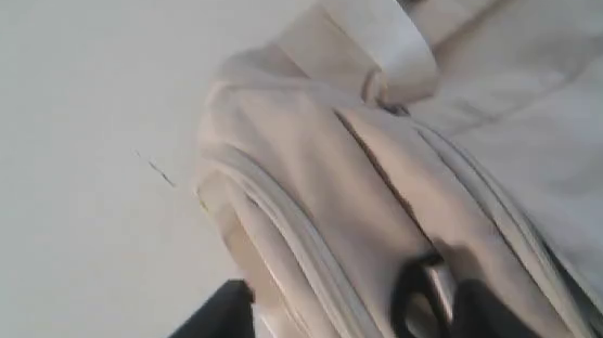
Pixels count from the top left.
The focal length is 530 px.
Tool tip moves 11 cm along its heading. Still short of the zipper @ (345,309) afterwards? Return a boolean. False
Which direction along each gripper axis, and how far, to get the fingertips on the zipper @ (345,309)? Left: 0.2 cm / down: 4.6 cm / forward: 7.0 cm
